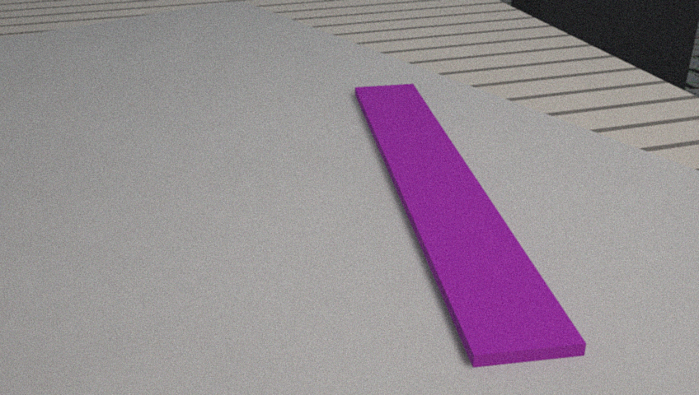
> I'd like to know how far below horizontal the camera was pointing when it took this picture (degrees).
28 degrees
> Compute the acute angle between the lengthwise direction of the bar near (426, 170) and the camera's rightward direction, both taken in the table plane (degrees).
82 degrees
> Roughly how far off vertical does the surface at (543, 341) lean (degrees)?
90 degrees
